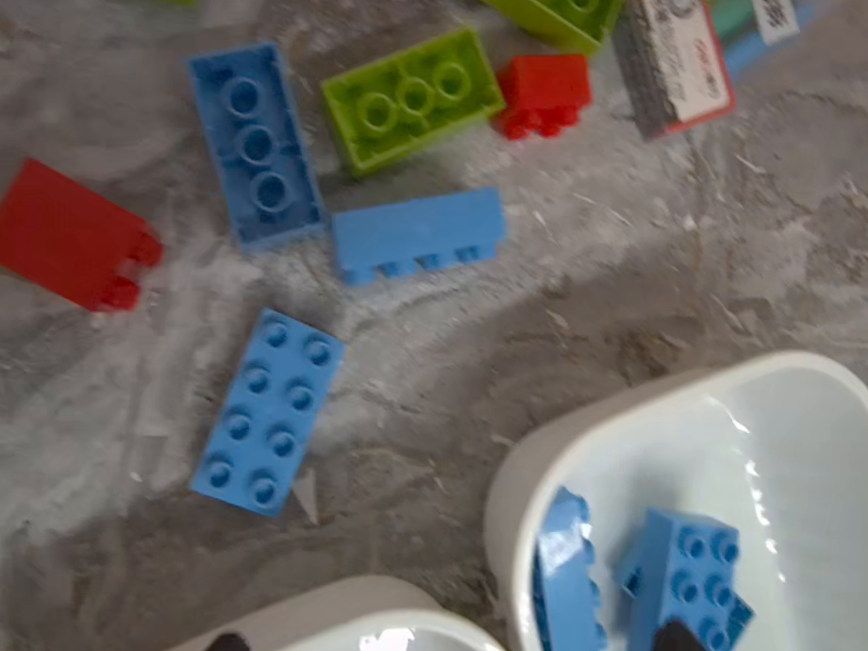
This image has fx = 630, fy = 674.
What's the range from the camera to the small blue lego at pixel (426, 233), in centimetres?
It's about 23.2 cm away.
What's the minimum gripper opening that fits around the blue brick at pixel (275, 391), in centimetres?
About 3.1 cm across.
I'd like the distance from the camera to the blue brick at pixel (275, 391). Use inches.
That's 9.0 in.
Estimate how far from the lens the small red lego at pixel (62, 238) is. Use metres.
Estimated at 0.199 m.
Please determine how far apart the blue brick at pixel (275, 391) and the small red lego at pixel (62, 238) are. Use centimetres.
About 8.2 cm, straight-line.
